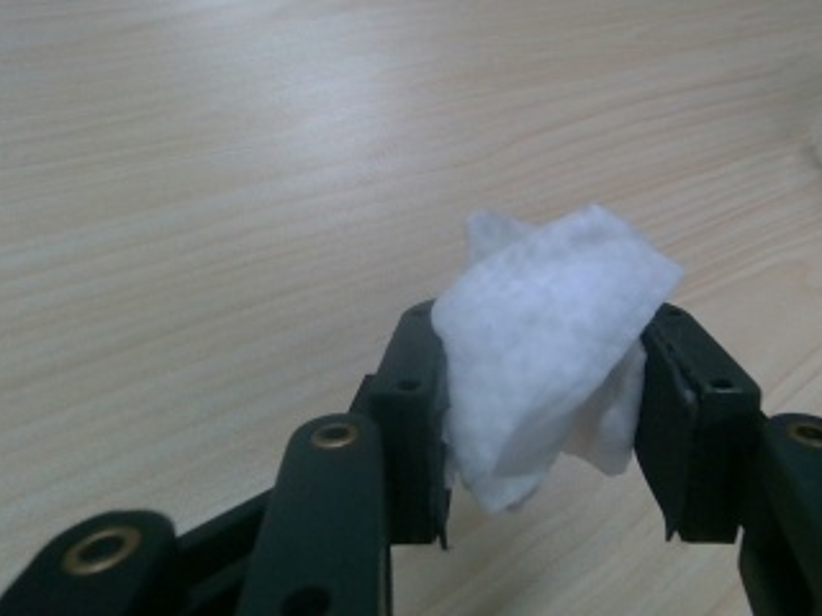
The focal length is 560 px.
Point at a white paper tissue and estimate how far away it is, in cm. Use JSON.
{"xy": [543, 314], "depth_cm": 8.5}
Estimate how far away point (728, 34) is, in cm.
35.1
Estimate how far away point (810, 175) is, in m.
0.272
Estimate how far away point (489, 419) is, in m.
0.082
